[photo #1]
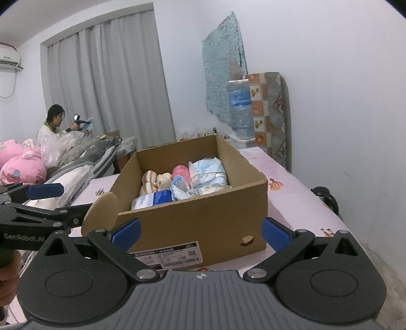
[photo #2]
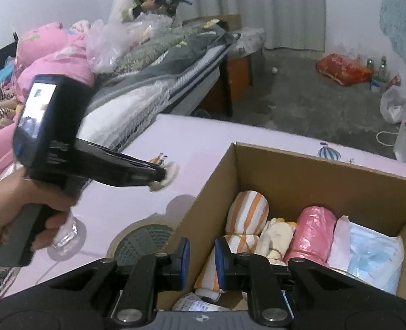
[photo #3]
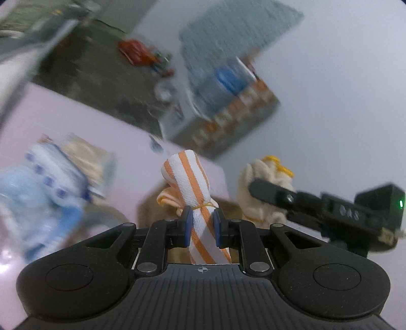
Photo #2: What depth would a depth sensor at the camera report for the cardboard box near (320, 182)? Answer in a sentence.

The z-distance from the camera to the cardboard box near (320, 182) is 0.24 m.

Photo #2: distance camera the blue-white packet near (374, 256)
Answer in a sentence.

Measured from the camera, the blue-white packet near (374, 256) is 0.19 m away.

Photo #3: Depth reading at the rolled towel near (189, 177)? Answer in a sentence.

The rolled towel near (189, 177) sits 0.14 m from the camera.

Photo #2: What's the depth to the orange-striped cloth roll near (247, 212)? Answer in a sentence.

The distance between the camera and the orange-striped cloth roll near (247, 212) comes out to 0.26 m.

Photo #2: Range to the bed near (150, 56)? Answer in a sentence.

The distance between the camera and the bed near (150, 56) comes out to 0.70 m.

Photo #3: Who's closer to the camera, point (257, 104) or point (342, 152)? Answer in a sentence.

Checking point (257, 104) against point (342, 152), the one with less depth is point (342, 152).

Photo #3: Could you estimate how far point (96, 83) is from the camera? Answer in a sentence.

Looking through the camera, point (96, 83) is about 1.14 m away.

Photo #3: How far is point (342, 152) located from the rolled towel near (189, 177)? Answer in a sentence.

Point (342, 152) and the rolled towel near (189, 177) are 0.91 m apart.

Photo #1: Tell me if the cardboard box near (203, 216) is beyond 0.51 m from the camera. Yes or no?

no

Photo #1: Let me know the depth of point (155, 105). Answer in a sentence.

Point (155, 105) lies at roughly 2.80 m from the camera.

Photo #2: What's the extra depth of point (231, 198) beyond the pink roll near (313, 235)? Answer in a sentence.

Relative to the camera, point (231, 198) is deeper than the pink roll near (313, 235) by 0.04 m.

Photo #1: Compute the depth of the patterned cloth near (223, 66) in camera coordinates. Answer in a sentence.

The estimated depth of the patterned cloth near (223, 66) from the camera is 1.78 m.

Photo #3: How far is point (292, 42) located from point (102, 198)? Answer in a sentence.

The segment joining point (292, 42) and point (102, 198) has a length of 1.42 m.

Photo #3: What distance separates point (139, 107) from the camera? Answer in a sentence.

The z-distance from the camera to point (139, 107) is 1.36 m.

